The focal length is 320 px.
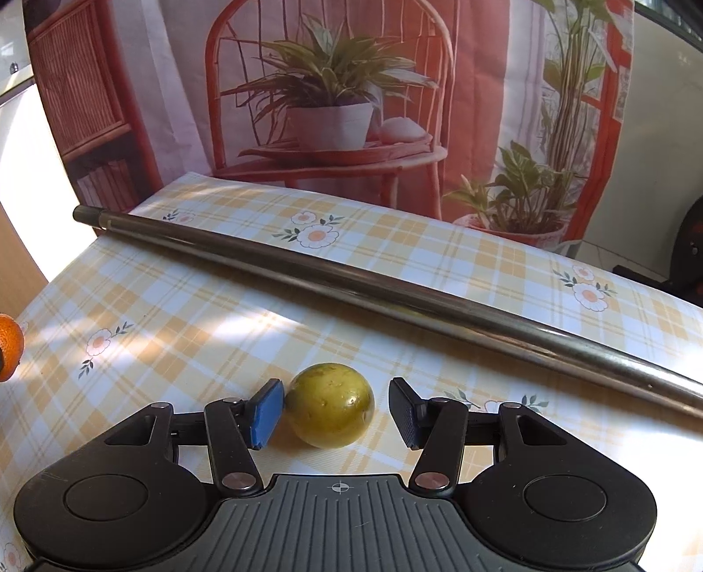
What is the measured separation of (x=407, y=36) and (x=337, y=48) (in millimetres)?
114

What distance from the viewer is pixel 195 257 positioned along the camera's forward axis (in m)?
0.307

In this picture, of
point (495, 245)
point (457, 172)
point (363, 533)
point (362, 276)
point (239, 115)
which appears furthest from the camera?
point (457, 172)

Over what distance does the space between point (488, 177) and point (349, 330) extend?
55.7 cm

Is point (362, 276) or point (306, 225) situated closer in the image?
point (362, 276)

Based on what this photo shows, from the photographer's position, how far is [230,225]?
343mm

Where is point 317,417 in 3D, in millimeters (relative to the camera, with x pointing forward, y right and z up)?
(152, -9, -53)

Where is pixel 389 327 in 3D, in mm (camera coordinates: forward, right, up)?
(229, 37, -14)

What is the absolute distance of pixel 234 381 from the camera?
20.8 centimetres

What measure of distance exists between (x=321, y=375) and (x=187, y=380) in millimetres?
110

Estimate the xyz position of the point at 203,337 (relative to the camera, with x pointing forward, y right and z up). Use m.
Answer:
(0.236, -0.102, -0.023)

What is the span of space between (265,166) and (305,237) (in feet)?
0.986

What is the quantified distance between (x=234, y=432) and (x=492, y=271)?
0.255 metres

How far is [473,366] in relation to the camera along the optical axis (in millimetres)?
201

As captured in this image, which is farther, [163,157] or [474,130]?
[474,130]

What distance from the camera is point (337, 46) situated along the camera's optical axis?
386mm

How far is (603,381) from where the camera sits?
0.163 m

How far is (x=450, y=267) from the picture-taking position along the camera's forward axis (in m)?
0.270

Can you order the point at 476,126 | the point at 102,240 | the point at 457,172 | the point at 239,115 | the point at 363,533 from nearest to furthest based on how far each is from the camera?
the point at 363,533
the point at 102,240
the point at 239,115
the point at 476,126
the point at 457,172

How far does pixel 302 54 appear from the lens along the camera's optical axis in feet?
1.284

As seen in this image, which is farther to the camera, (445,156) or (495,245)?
(445,156)

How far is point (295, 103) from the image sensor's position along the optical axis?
452 millimetres

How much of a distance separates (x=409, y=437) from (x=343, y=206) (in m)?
0.297
